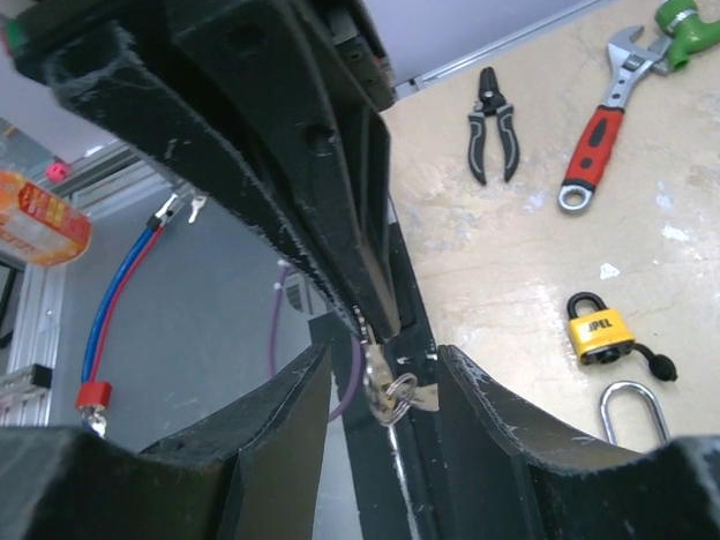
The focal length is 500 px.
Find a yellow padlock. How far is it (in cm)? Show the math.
Pixel: (600, 337)
Opposite edges: (583, 292), (611, 361)
Apparent size = sqrt((611 - 583)**2 + (361 - 292)**2) = 74 px
Real size ~ 6.8 cm
Depth = focal length * real size / apparent size = 500 * 6.8 / 74 = 45.9 cm
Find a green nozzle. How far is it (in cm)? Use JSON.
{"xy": [696, 35], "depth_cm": 53.0}
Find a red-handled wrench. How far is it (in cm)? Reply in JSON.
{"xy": [635, 60], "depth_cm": 55.4}
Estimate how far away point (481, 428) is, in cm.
8.3
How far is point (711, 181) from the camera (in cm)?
47.8
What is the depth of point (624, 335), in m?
0.419
